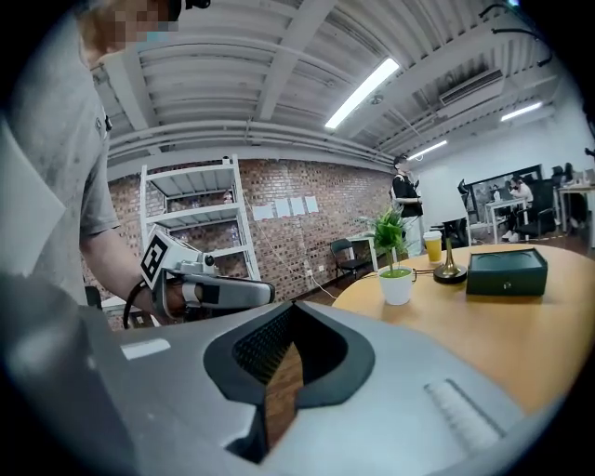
(1) So how far away from us is the plant at (394, 242) in this picture?
Solution: 0.33 metres
(2) Is the surface at (355, 254) further away from the camera than the surface at (388, 174)?
Solution: no
(3) Depth check: which is nearer the camera, the surface at (377, 187) or the surface at (306, 125)?
Solution: the surface at (306, 125)
